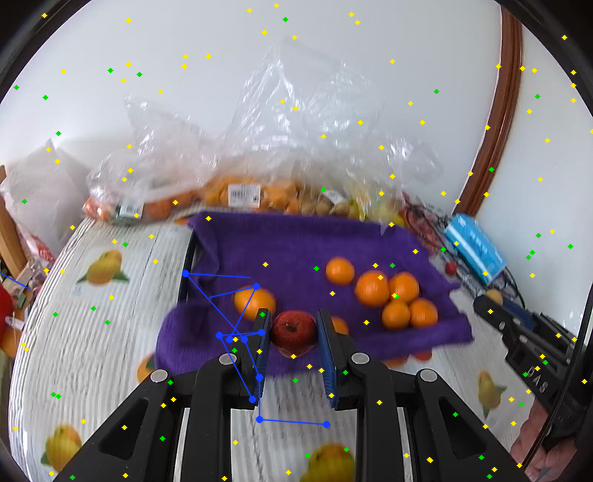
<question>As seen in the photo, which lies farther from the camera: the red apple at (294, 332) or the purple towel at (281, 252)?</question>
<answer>purple towel</answer>
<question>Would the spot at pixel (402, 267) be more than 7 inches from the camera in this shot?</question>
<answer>Yes</answer>
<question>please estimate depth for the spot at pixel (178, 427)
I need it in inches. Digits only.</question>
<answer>2.1</answer>
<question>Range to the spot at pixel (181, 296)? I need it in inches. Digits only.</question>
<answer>7.5</answer>
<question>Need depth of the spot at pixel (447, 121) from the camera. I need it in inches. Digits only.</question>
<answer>15.9</answer>
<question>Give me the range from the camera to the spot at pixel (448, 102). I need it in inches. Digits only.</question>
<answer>14.5</answer>
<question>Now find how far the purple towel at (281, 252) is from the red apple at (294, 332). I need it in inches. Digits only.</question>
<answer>8.2</answer>
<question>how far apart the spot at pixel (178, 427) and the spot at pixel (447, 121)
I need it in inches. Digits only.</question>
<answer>27.4</answer>
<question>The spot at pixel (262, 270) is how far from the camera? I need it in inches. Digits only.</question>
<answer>10.9</answer>
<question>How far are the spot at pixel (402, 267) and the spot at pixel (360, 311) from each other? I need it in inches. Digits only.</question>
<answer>5.1</answer>
